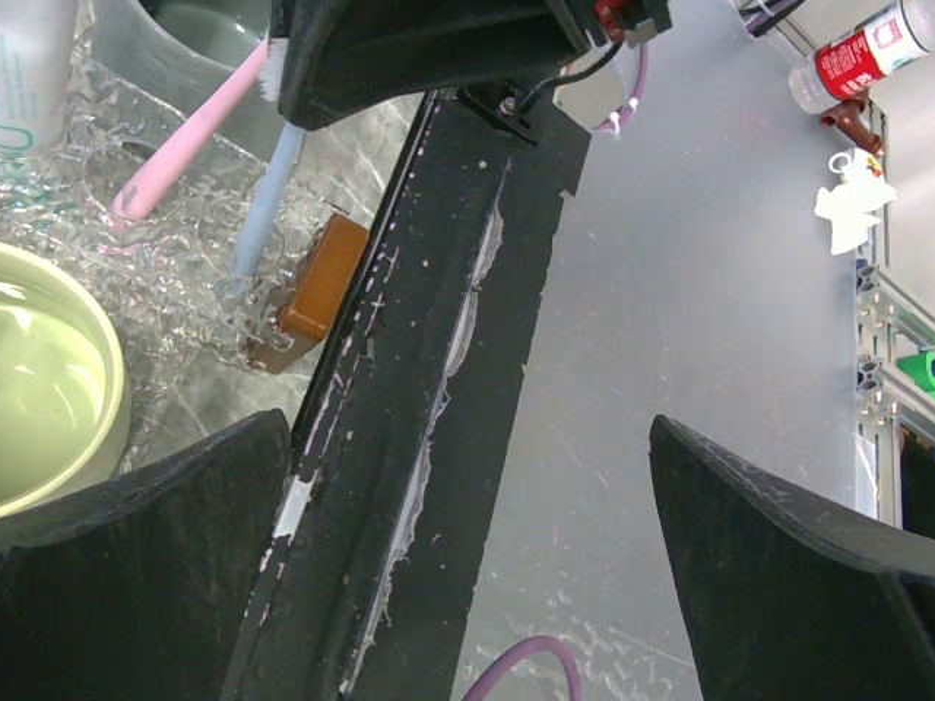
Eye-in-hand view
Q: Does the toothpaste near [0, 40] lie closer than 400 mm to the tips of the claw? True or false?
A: true
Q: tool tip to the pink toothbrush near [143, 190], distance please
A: 19.9 cm
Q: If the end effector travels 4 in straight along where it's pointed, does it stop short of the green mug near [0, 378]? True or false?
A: false
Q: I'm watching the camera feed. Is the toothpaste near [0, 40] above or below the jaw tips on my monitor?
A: above
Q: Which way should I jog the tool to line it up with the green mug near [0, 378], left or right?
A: left
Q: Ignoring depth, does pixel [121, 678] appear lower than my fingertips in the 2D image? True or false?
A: true
